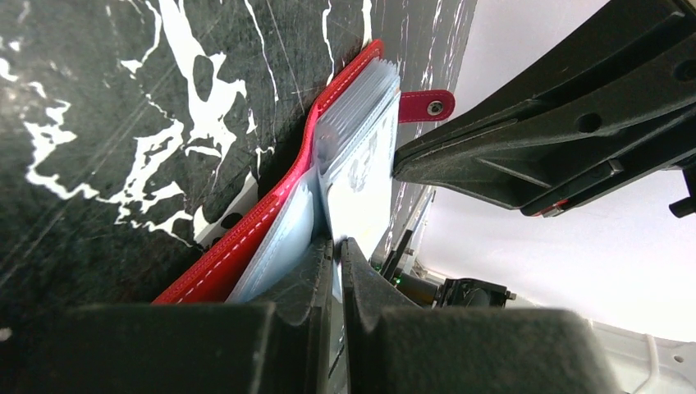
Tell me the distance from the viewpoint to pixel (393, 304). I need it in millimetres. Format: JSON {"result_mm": 79}
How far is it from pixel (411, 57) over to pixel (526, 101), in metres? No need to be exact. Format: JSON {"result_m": 0.10}
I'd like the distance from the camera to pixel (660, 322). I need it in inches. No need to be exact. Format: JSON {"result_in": 25}
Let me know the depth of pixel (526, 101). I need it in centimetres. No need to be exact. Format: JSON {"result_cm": 16}
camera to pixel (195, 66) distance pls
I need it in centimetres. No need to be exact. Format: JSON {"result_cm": 8}
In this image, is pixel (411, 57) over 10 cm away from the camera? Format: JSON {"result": true}
